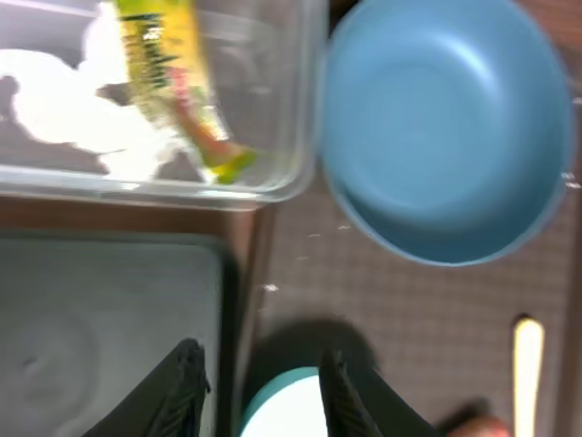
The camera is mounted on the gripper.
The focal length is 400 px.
<question>Determine whether the black tray seen at x=27, y=340 is within 470 mm of the end-effector fingertips. (yes/no)</question>
<answer>yes</answer>
